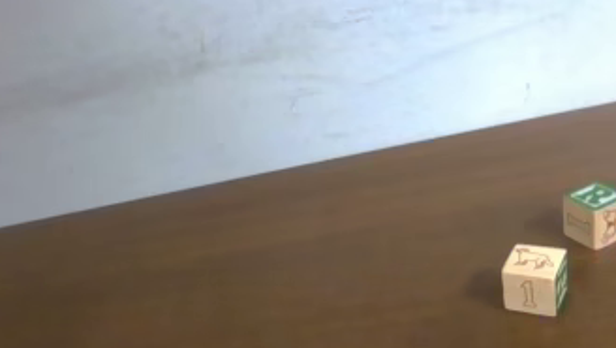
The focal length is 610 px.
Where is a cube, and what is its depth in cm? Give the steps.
Pixel: (536, 266)
Edges: (534, 247), (534, 313)
Span in pixels = 313 - 247 = 66 px
True span ≈ 3.9 cm
Depth = focal length × true span / span in pixels = 610 × 3.9 / 66 = 36.0 cm
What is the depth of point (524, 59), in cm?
57.0
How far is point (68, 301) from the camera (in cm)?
50.5
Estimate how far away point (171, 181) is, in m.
0.651
